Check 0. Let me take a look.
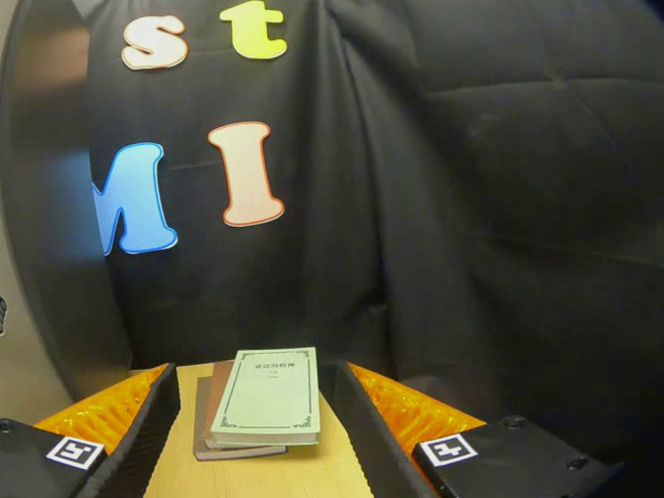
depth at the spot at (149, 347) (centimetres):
72.0
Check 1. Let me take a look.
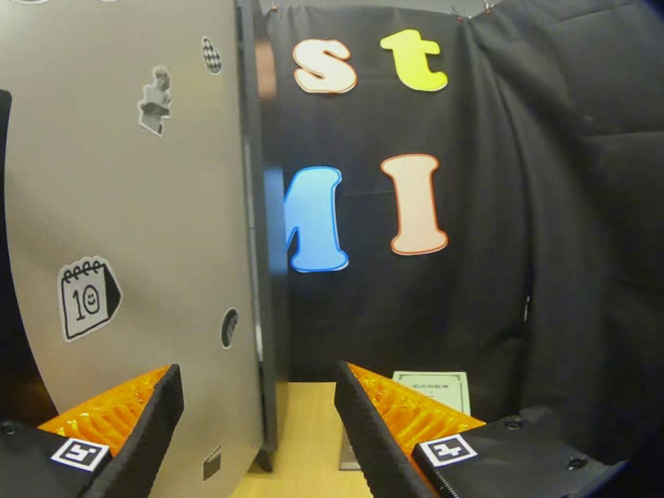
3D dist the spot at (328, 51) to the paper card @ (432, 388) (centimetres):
102.8
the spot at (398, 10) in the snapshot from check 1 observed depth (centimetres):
83.0
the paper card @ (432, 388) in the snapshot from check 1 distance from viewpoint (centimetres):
58.8
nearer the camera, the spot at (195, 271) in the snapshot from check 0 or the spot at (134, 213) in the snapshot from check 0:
spot at (134, 213) in the snapshot from check 0
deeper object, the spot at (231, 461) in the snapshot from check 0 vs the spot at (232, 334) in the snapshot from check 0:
spot at (232, 334) in the snapshot from check 0
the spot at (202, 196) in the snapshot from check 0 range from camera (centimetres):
73.1
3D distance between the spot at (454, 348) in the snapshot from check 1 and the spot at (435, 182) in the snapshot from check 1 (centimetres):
52.8
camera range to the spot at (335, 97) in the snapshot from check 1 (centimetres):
82.0
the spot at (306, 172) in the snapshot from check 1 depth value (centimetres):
80.4
